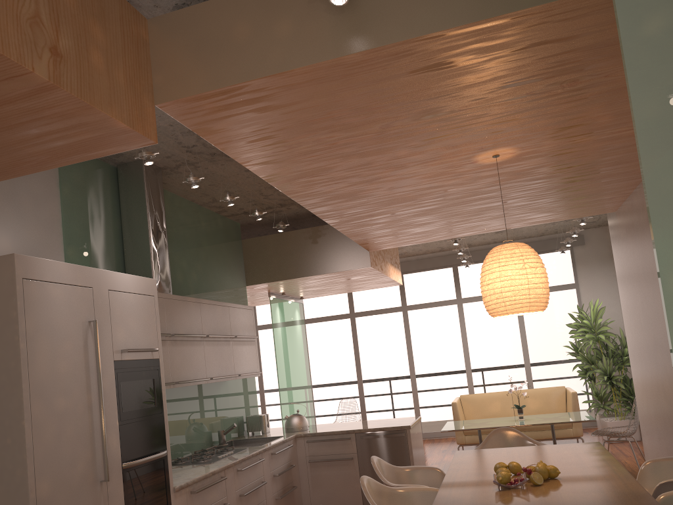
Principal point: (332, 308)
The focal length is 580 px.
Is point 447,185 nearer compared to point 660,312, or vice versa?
point 447,185

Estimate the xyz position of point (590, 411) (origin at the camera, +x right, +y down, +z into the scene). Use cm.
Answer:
(441, 176, 991)

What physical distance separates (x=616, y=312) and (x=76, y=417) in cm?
925

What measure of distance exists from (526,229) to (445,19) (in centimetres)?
785

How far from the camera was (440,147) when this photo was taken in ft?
11.4

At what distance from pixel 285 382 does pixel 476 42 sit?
613 centimetres

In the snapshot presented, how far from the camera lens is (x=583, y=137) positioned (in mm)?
3565

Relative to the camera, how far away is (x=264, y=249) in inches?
275

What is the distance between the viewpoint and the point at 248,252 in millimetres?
7054

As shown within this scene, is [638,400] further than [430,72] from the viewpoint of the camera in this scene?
Yes

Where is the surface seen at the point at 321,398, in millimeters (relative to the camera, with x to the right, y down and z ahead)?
(-207, 1734, 11272)

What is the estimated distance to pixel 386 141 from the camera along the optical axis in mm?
3277

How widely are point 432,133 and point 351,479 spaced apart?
3741mm

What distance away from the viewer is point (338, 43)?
91.2 inches

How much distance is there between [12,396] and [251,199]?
3827mm

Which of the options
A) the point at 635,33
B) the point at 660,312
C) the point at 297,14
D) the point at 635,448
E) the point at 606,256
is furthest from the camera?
the point at 606,256

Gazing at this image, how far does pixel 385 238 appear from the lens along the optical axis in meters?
5.96

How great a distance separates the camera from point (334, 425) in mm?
6458

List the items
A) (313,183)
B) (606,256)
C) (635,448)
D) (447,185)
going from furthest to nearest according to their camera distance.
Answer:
(606,256) > (635,448) > (447,185) > (313,183)

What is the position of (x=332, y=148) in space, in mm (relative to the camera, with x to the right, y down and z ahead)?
(0, -909, 3286)

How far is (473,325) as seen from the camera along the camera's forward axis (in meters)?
10.5

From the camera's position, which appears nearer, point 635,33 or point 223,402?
point 635,33

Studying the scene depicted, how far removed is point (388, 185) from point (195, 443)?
9.96 feet
